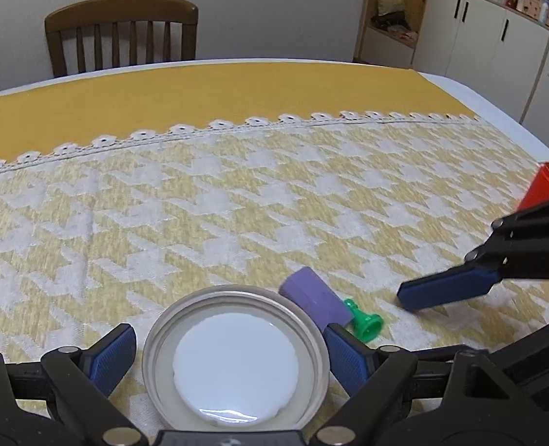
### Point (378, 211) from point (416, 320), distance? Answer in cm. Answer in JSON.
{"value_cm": 9.4}

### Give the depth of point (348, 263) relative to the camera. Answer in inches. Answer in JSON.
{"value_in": 8.7}

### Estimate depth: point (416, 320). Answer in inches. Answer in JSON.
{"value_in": 7.7}

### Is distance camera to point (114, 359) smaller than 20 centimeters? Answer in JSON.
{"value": true}

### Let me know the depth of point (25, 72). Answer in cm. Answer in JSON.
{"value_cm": 84.4}

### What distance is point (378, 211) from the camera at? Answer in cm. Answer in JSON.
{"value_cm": 26.4}

